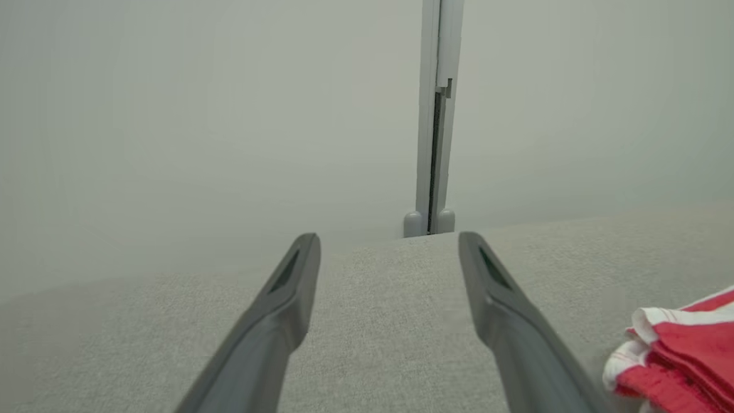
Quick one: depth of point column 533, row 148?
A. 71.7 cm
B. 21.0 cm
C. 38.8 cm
A.
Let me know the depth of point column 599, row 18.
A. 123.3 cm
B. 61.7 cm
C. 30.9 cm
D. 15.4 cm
B.
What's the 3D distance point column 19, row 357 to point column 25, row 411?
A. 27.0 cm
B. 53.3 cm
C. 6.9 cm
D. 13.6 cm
C.
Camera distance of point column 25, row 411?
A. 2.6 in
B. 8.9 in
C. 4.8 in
B.
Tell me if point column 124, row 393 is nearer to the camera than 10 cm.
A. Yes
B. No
B.
